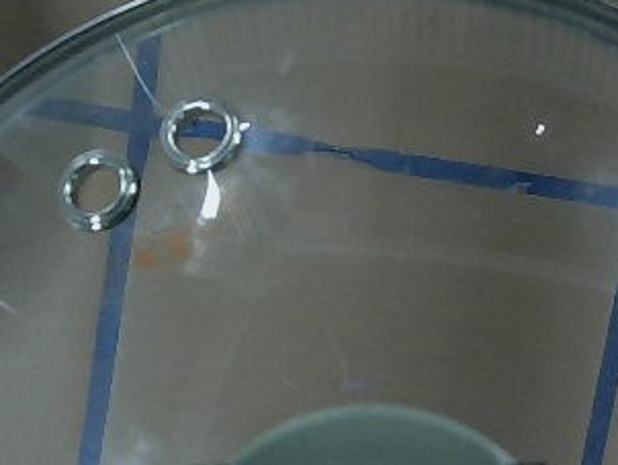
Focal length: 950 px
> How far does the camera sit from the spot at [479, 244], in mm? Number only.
434
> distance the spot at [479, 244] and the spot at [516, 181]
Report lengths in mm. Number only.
33
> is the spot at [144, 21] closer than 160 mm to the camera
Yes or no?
No.
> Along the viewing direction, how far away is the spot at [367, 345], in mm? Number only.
442
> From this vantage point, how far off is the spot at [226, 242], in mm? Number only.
407
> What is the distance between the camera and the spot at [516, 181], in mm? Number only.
427
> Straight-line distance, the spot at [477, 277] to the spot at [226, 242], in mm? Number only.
119
